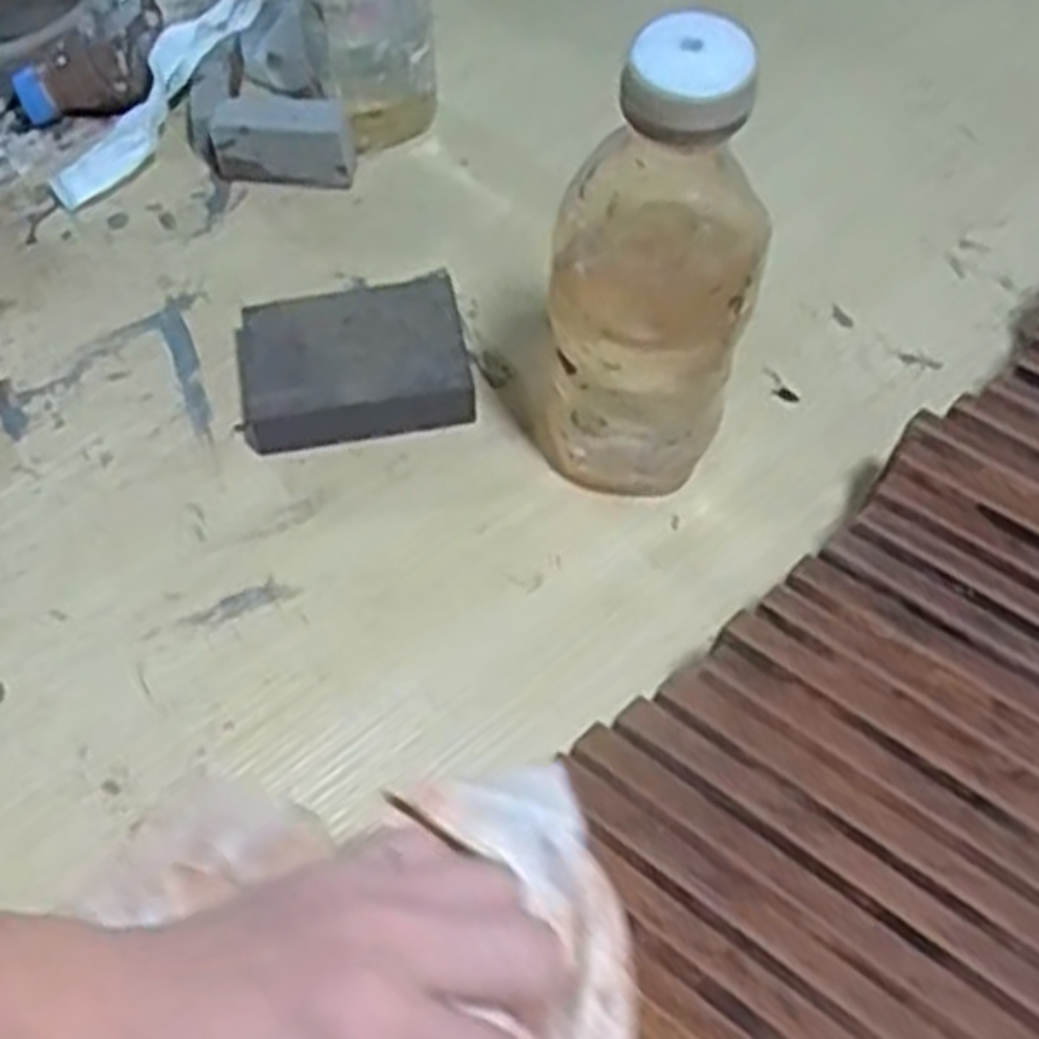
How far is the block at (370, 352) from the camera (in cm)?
56.4
